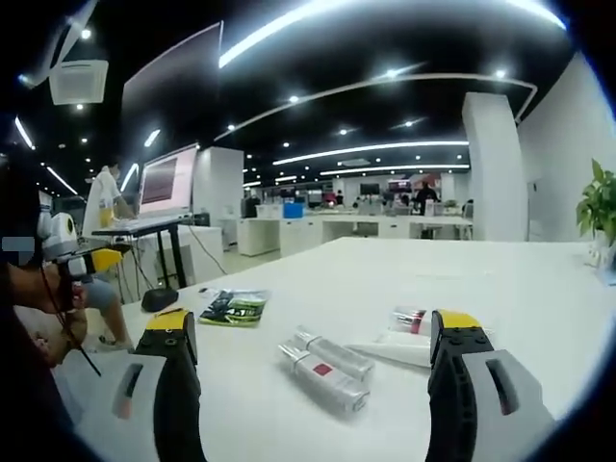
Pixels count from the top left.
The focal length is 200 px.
So how far away from us is the surface at (261, 111) in this picture (m)?
=> 3.23 m
How long would a straight line from the small jar @ (409, 320) to the white tube @ (390, 352) be (m)?
=> 0.06 m
What margin of depth does the surface at (182, 136) have over the white tube @ (390, 352) (m)?
=> 3.37 m
what depth is the surface at (205, 230) at
I need it in m.
=> 1.84 m
